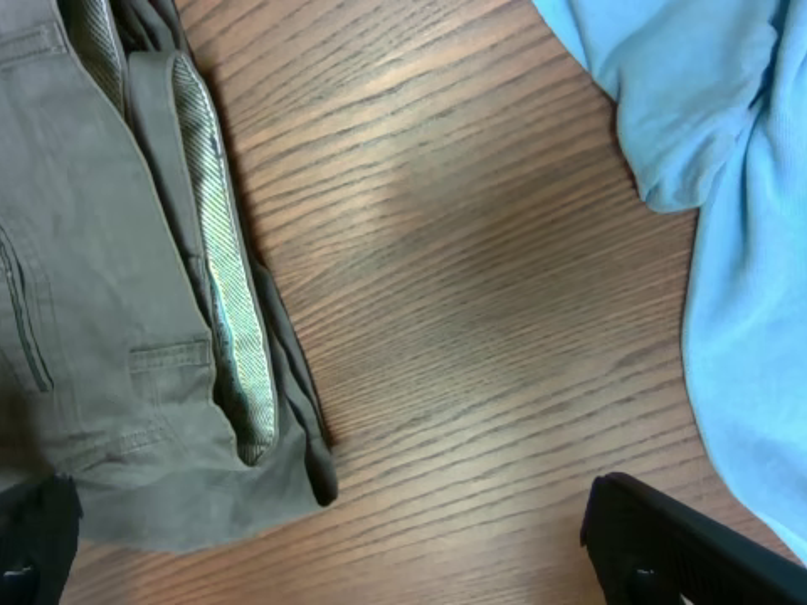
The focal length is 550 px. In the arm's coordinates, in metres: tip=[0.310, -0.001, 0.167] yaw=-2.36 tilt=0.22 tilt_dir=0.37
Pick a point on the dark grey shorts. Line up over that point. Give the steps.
Dark grey shorts: at (42, 288)
Spot straight below the gripper: (408, 251)
Error right in the image: about -0.196 m
Error up in the image: about -0.029 m
Image right, in the arm's axes = (cos(yaw), sin(yaw)) = (cos(-2.36), sin(-2.36)) = (-0.710, -0.704)
Image up, in the arm's axes = (-sin(yaw), cos(yaw)) = (0.704, -0.710)
Move = error right * image right + error up * image up = -0.196 * (-0.710, -0.704) + (-0.029) * (0.704, -0.710) = (0.119, 0.159) m
Goal = tip + move = (0.310, -0.001) + (0.119, 0.159) = (0.429, 0.158) m
Distance to move = sqrt(0.119^2 + 0.159^2) = 0.199 m
Lined up to begin with (within 0.02 m)? 0.199 >= 0.02, so no
